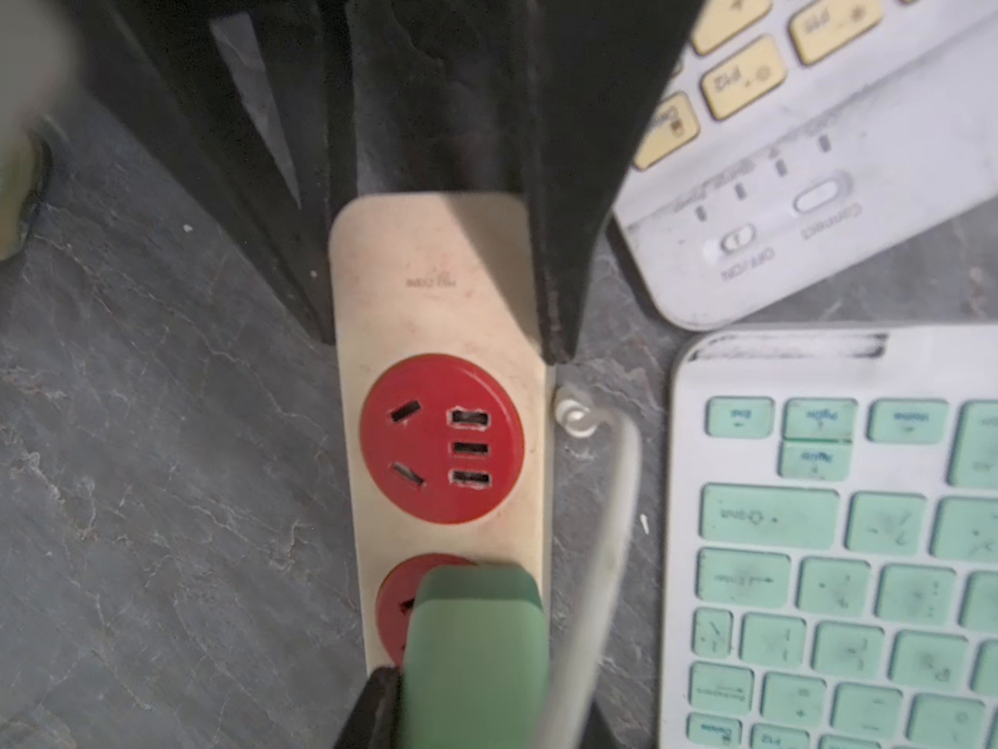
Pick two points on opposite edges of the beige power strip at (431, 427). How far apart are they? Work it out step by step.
Actual span ≈ 4.4 cm
Endpoints: (345, 435), (549, 417)
Apparent span = √((549 − 345)² + (435 − 417)²) = 205 px
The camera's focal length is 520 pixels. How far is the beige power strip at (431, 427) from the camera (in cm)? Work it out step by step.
Depth = focal length × actual span / apparent span = 520 × 4.4 / 205 = 11.2 cm
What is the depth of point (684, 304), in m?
0.116
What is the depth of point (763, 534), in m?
0.127
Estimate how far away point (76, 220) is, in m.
0.160
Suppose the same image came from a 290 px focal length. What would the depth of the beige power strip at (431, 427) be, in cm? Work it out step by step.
Depth = focal length × actual span / apparent span = 290 × 4.4 / 205 = 6.2 cm
